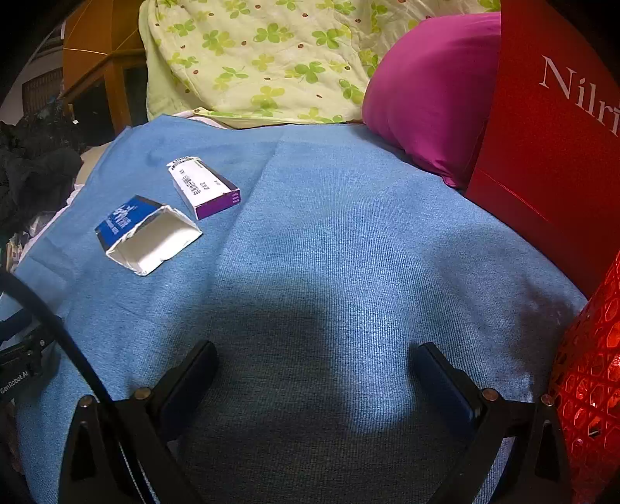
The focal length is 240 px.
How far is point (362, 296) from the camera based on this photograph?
0.130m

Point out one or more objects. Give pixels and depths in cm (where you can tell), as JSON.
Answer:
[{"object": "red mesh basket", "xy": [589, 387]}, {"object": "red paper bag", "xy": [550, 128]}, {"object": "magenta cushion", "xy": [430, 89], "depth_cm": 20.6}, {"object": "purple box", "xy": [204, 188], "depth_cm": 19.2}, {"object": "blue box", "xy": [145, 239], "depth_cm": 13.7}, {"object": "green clover quilt", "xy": [263, 58]}]

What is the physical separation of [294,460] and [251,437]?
0.020 m

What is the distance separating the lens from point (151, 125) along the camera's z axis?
0.400 meters

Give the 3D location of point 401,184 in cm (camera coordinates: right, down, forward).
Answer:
(9.3, -9.4, 22.8)

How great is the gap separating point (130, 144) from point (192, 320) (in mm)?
575

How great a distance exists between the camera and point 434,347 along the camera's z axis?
0.304ft

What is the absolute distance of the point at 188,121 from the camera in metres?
0.437

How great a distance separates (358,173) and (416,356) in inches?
8.19

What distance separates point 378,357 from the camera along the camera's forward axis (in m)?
0.105

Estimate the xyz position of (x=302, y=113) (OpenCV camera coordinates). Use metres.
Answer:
(-0.035, -0.455, 0.570)

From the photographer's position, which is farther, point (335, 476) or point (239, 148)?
point (239, 148)

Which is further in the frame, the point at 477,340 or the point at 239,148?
the point at 239,148

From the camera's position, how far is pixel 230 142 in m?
0.381

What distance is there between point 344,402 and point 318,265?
81mm

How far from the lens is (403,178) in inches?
9.48

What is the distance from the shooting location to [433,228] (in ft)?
0.581
